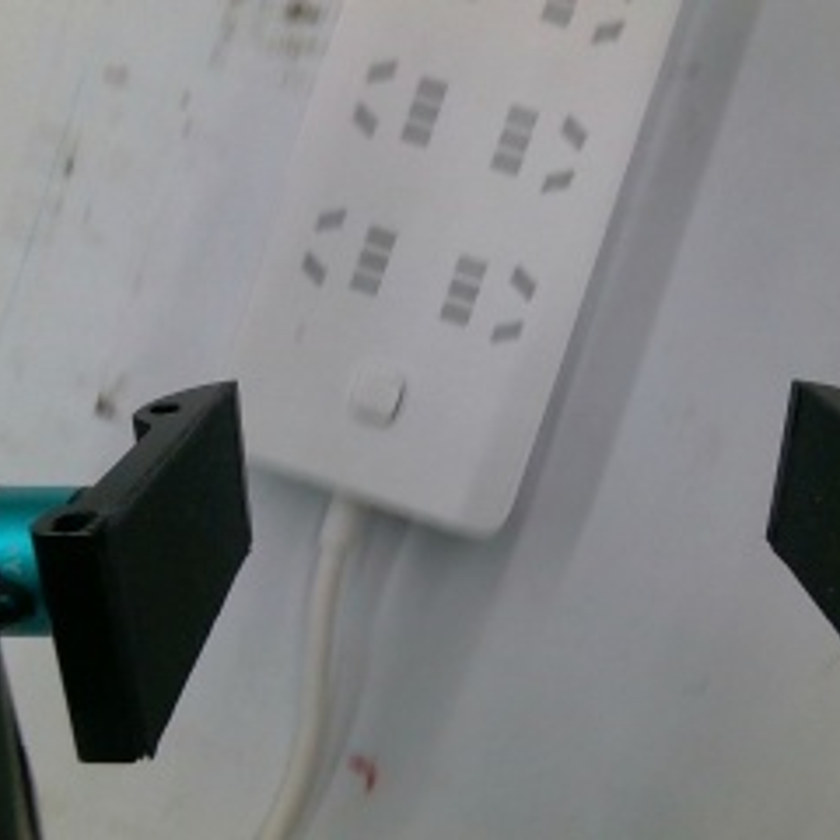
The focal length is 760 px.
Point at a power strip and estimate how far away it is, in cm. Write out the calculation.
Location: (484, 96)
Opposite edges: (291, 175), (590, 275)
Apparent size = √((590 - 291)² + (275 - 175)²) = 315 px
Real size ≈ 8.3 cm
Distance = focal length × real size / apparent size = 760 × 8.3 / 315 = 20.0 cm
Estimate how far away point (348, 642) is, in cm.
23.0
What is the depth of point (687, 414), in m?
0.226
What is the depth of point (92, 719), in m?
0.076
